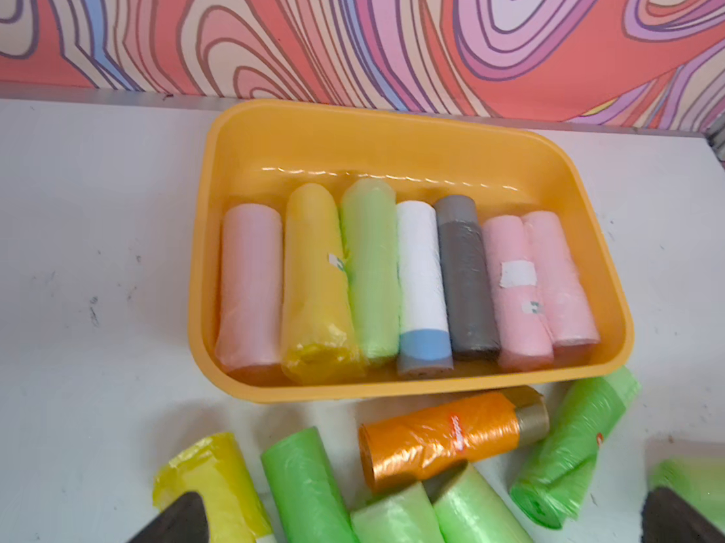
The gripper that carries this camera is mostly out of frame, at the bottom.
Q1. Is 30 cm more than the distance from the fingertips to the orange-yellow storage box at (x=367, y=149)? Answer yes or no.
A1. no

